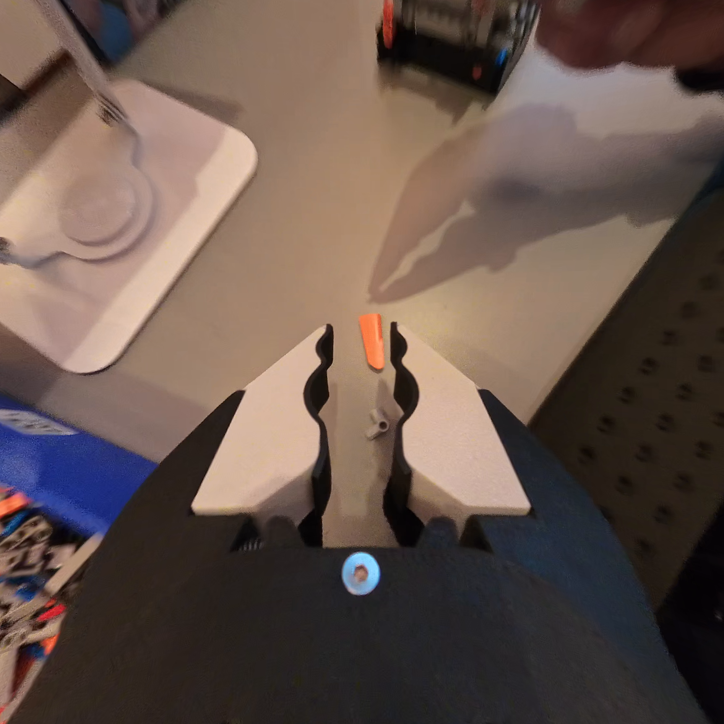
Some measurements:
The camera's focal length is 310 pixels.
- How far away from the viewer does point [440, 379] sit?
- 3.9 inches
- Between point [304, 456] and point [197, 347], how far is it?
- 7.4 inches
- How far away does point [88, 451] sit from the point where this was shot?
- 6.9 inches
